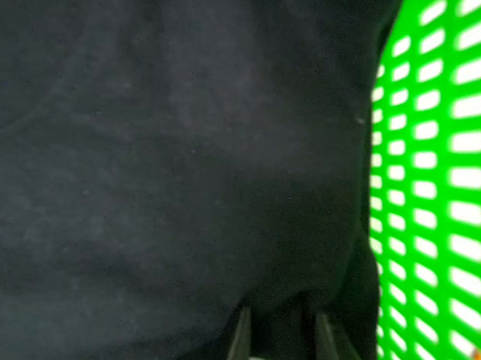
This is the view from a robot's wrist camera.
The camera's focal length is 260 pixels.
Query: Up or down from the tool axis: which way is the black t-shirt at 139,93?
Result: up
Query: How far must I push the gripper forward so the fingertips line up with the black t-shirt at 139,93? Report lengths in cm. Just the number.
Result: 2.1
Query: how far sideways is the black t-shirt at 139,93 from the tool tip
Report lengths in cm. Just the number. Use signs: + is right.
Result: -4.5
